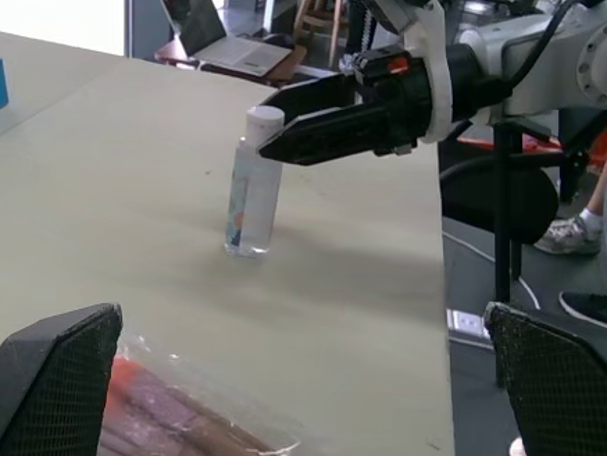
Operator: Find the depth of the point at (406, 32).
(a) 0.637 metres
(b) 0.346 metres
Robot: b
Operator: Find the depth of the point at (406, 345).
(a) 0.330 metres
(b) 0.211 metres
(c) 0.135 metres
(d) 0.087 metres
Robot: a
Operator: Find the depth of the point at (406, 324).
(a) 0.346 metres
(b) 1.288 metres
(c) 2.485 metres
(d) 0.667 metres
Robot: a
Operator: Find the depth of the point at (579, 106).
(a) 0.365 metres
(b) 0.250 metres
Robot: a
